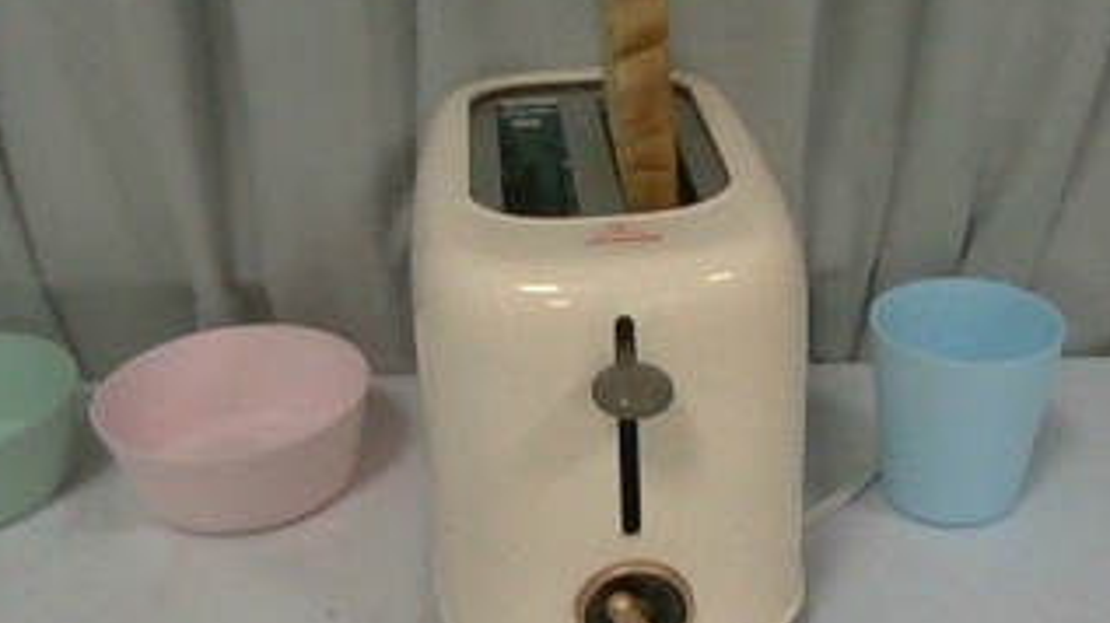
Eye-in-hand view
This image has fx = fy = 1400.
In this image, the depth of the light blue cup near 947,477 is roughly 56.5 centimetres.
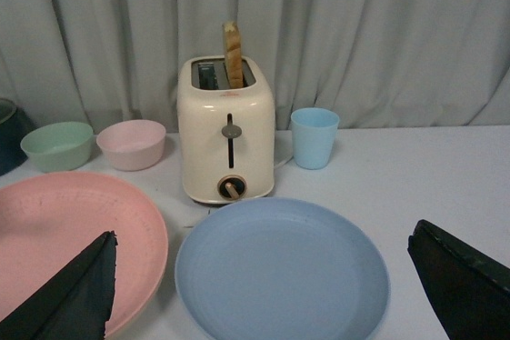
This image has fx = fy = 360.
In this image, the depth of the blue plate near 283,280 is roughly 39.9 centimetres.
